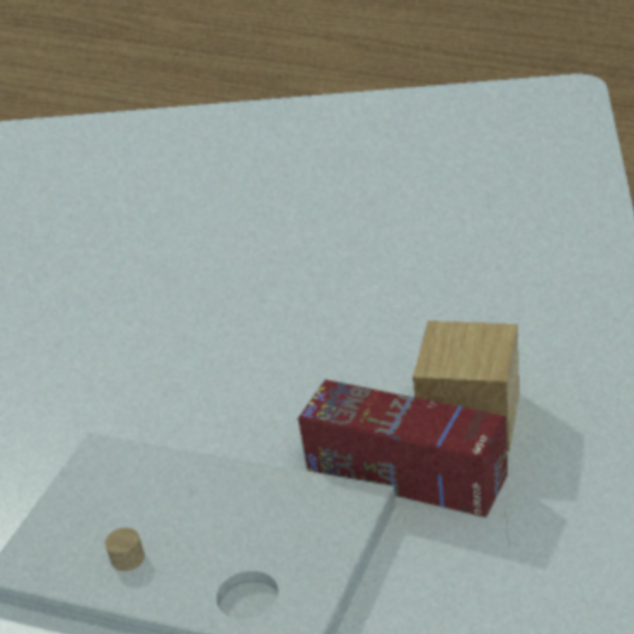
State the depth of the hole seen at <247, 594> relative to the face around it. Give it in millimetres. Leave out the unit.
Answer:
5
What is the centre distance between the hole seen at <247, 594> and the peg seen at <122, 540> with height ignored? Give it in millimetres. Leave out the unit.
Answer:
42
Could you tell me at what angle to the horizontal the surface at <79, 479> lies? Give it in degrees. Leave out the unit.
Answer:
0
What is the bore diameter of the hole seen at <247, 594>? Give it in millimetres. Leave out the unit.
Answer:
19
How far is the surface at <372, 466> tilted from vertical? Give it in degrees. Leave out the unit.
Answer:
0
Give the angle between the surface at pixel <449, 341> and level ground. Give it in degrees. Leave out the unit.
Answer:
0
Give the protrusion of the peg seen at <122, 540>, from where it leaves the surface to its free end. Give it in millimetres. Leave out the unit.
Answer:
8
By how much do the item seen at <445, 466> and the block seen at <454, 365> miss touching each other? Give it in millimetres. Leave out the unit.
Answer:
5
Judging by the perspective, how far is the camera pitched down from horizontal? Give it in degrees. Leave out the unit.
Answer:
36
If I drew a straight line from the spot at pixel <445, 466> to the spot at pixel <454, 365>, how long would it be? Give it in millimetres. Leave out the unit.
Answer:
37
